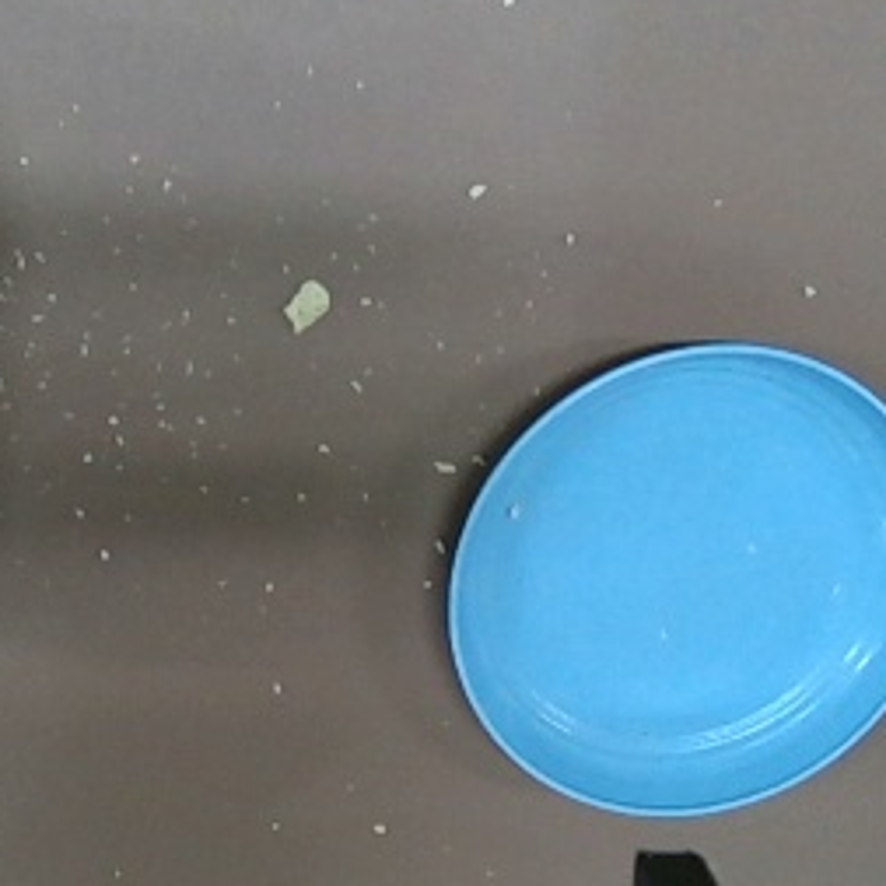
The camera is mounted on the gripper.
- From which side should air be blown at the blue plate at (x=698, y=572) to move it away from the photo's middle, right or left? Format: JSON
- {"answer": "left"}
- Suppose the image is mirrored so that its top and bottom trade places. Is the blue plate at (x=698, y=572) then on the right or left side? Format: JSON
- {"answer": "right"}
